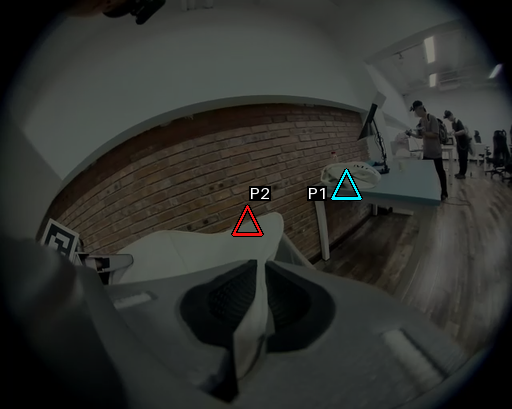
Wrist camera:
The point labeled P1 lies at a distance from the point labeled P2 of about 25.7 inches.
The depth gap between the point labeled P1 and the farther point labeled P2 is 7.6 inches.
